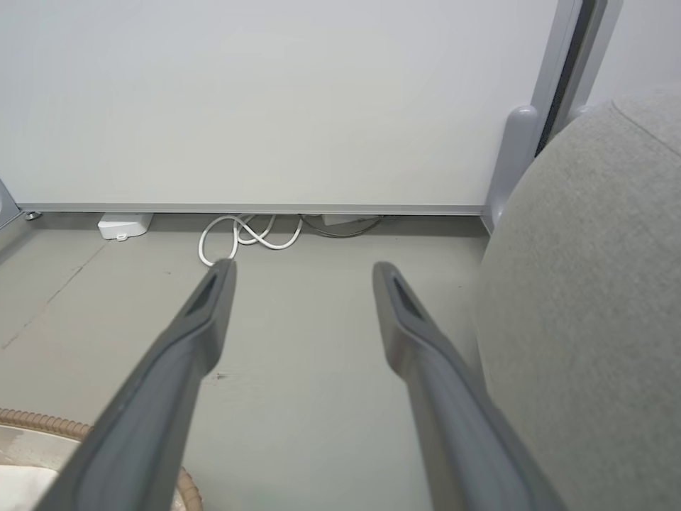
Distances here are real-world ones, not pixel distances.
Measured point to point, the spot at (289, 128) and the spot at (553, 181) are 392 millimetres apart.
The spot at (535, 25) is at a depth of 439 millimetres.
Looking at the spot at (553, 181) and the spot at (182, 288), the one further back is the spot at (182, 288).
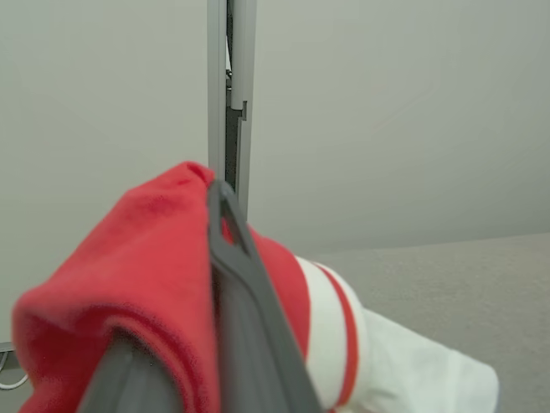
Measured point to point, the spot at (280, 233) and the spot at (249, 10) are 411 millimetres apart.
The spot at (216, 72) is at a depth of 650 millimetres.
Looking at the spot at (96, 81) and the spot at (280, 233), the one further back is the spot at (280, 233).
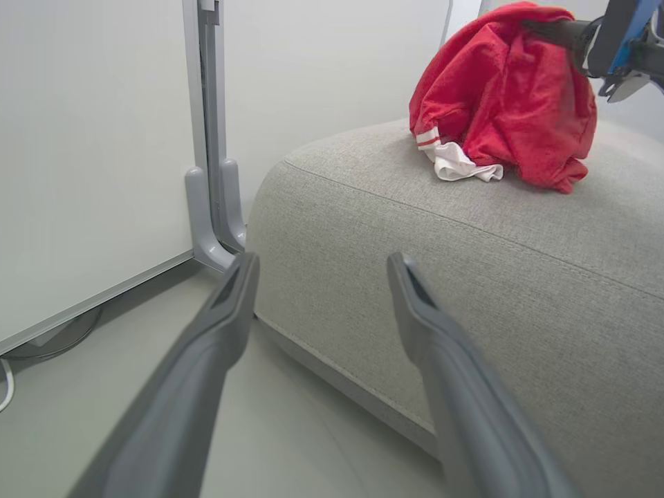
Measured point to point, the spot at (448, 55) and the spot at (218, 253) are 535 millimetres apart.
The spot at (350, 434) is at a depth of 472 millimetres.
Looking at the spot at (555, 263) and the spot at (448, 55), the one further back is the spot at (448, 55).
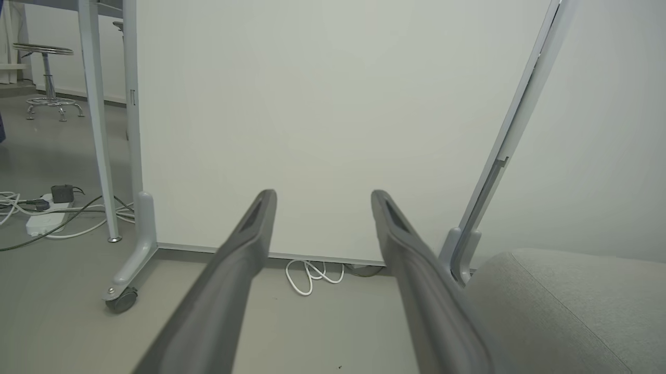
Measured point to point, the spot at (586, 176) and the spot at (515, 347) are 689 millimetres apart.
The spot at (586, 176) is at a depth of 816 millimetres.
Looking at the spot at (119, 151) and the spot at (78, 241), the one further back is the spot at (119, 151).
